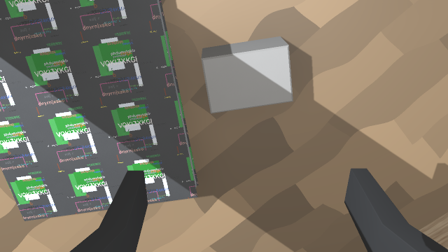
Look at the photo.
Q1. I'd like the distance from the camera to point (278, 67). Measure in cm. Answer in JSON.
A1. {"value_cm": 25.8}

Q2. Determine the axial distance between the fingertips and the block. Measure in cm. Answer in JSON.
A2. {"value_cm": 14.1}

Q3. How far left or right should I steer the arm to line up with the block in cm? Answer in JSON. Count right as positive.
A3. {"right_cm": 1.1}

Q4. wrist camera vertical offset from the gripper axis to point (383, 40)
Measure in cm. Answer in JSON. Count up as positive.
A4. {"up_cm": 0.5}

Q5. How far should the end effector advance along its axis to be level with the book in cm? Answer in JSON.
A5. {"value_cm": 15.5}

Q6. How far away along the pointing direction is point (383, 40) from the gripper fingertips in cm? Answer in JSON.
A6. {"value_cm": 18.0}

